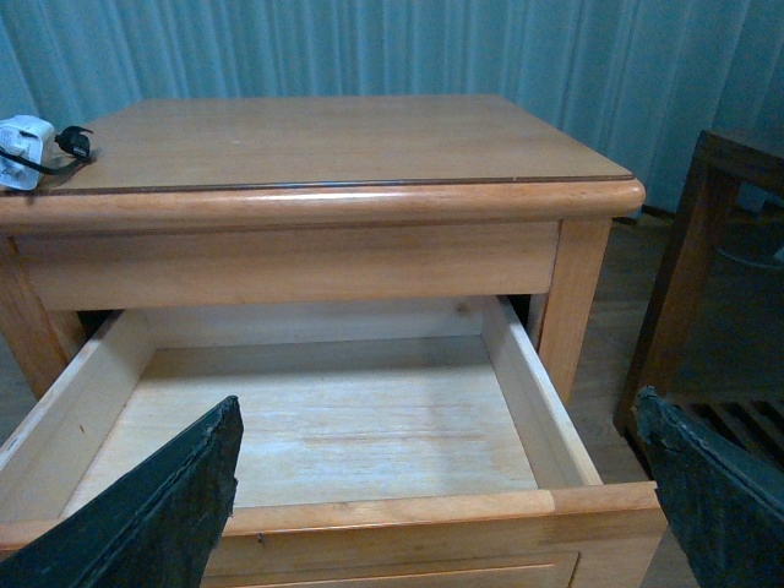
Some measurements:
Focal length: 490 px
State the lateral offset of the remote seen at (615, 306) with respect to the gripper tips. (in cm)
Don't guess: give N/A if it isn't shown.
N/A
